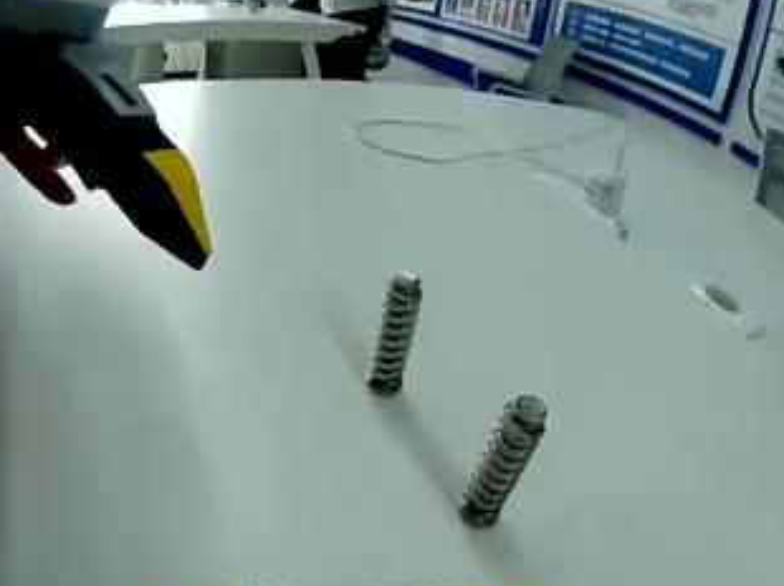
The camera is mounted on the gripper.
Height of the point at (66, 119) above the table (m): 0.109
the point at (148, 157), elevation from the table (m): 0.101
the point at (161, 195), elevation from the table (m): 0.090
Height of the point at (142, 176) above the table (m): 0.094
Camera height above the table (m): 0.165
